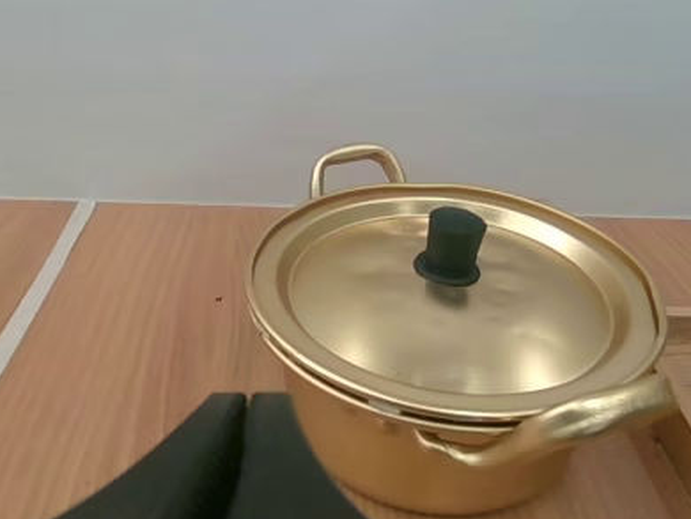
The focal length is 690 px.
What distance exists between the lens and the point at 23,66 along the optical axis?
1.428ft

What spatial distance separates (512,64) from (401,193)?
156mm

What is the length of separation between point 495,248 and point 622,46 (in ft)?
0.709

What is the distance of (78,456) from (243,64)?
263 millimetres

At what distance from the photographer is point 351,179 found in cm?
49.0

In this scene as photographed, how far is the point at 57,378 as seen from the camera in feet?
1.087

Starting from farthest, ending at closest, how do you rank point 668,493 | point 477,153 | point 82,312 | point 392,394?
1. point 477,153
2. point 82,312
3. point 668,493
4. point 392,394

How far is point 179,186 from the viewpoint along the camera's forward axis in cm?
48.8

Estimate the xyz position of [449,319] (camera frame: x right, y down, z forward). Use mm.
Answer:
(39, 23, 264)

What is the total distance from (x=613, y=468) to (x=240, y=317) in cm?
20.1

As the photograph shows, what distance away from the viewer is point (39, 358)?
0.344 m

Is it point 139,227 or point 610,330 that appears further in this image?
point 139,227

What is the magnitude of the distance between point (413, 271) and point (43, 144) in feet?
1.013

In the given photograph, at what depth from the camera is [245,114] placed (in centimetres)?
46.0

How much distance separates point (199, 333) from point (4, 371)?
9.7 cm

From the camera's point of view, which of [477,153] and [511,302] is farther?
[477,153]

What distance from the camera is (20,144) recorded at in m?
0.466

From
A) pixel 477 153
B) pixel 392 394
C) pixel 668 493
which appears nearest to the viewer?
pixel 392 394

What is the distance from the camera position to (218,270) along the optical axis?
42.2 centimetres

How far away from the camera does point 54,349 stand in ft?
1.147

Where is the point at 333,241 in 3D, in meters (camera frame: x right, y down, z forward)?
(-0.006, -0.008, 0.318)

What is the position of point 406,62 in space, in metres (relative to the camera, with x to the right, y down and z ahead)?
(0.039, -0.128, 0.445)

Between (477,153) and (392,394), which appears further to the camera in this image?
(477,153)
